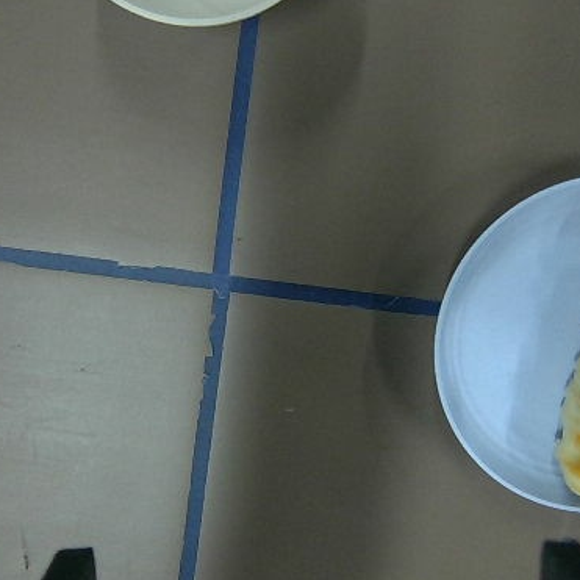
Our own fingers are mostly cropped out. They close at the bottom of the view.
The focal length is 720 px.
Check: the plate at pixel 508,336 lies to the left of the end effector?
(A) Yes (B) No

B

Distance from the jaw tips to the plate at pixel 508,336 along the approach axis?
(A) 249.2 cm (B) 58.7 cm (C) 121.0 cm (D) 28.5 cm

D

